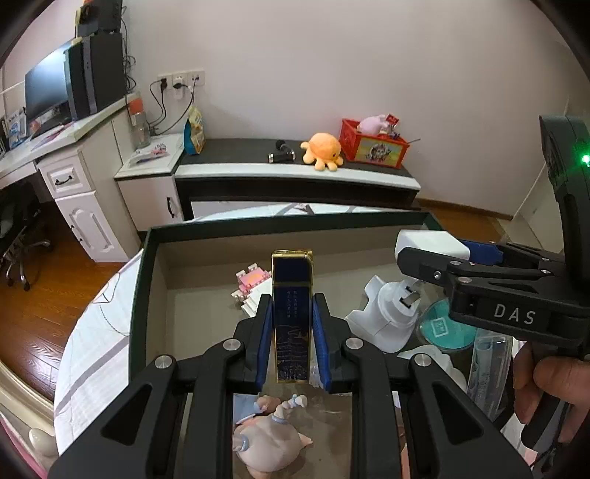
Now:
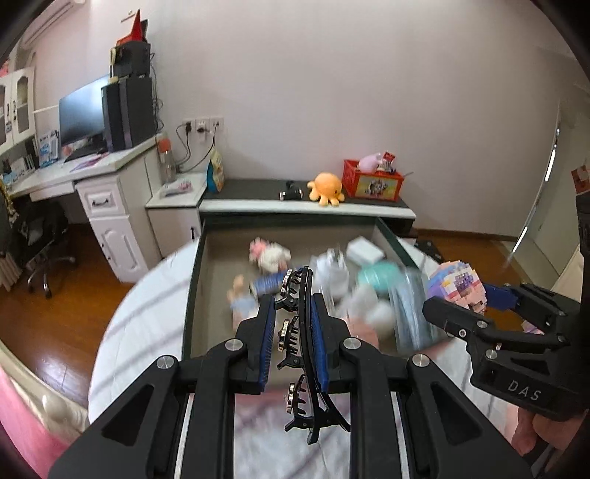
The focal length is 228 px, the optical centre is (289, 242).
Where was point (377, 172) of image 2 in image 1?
[380, 136]
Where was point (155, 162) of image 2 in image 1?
[125, 125]
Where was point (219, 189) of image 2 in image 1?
[199, 151]
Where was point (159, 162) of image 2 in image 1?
[130, 125]
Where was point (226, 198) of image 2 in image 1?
[206, 162]
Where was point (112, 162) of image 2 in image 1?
[71, 133]
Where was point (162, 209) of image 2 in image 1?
[133, 179]
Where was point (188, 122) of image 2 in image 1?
[164, 78]
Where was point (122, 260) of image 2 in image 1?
[94, 240]
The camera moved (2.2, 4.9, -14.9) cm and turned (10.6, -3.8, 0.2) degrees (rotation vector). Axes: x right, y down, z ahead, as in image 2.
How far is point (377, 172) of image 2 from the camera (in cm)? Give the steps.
In image 1: (380, 136)
Lens distortion: too large to triangulate
Estimated depth ≈ 118.9 cm
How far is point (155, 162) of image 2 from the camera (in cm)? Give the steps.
In image 1: (125, 125)
Lens distortion: too large to triangulate
Estimated depth ≈ 104.3 cm
